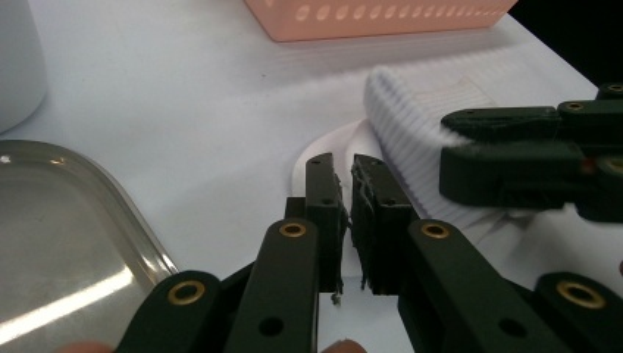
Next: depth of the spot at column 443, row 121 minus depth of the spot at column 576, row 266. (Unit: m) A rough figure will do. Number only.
-0.07

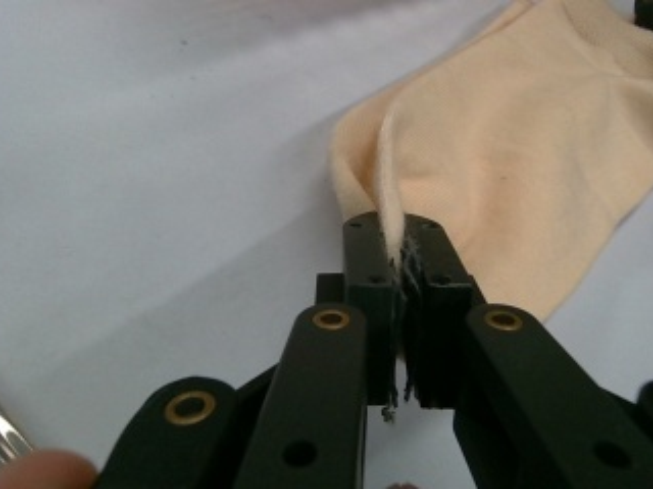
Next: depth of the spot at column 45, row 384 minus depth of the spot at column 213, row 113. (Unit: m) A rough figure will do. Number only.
-0.04

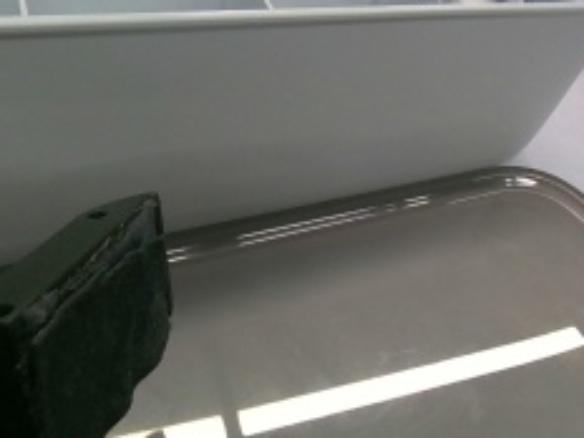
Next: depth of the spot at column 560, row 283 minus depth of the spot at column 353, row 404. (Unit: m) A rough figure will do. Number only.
0.04

